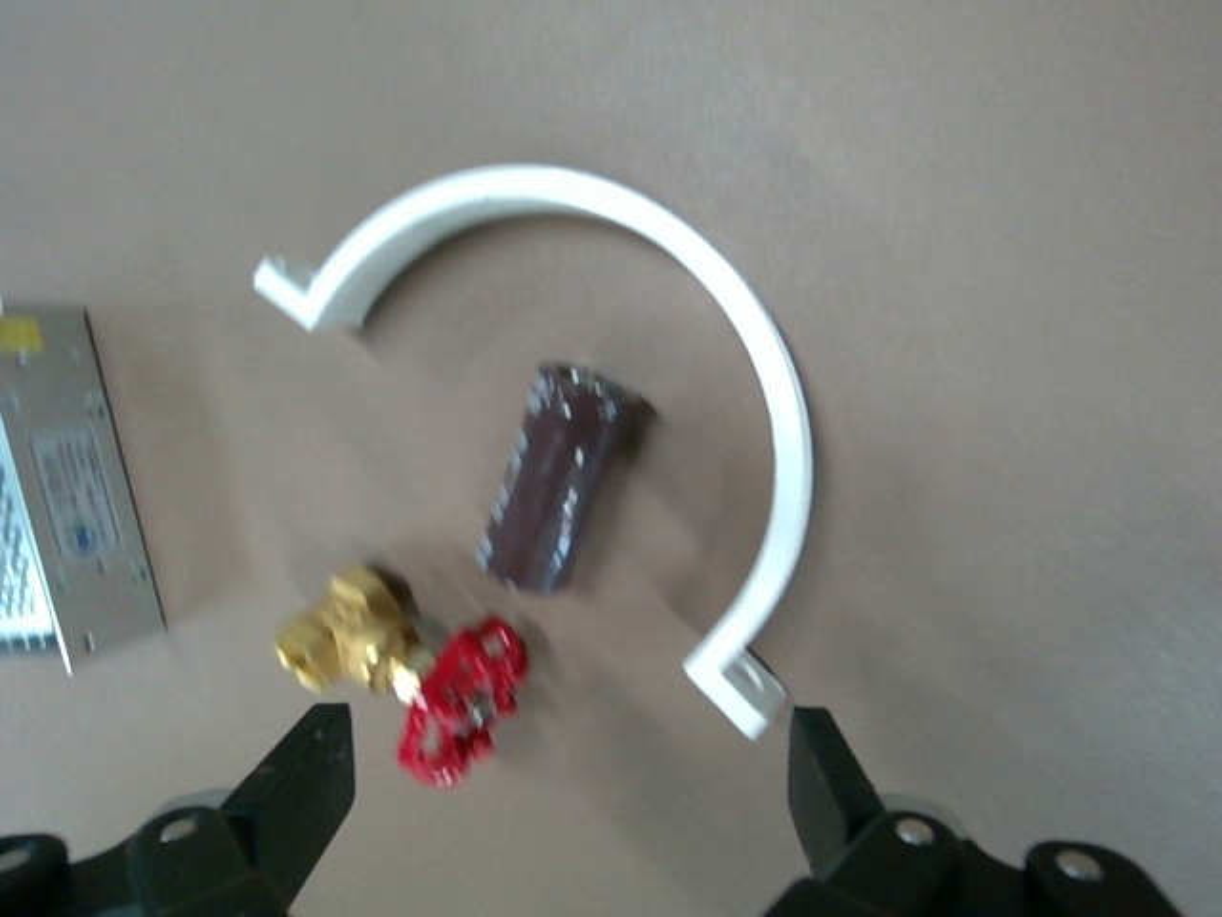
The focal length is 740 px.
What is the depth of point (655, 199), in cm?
20.7
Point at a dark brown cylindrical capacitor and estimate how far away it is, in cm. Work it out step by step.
Location: (558, 476)
Edges: (497, 575), (603, 376)
Span in the image = sqrt((603 - 497)^2 + (575 - 376)^2) = 225 px
Real span ≈ 6.4 cm
Distance from the camera = focal length * real span / span in the image = 740 * 6.4 / 225 = 21.0 cm
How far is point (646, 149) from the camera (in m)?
0.20
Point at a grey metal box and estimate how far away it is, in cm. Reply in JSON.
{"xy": [67, 476], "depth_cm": 26.4}
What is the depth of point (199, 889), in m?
0.09
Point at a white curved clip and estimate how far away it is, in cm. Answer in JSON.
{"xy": [793, 447], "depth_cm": 18.5}
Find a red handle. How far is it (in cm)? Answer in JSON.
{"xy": [459, 698], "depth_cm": 20.7}
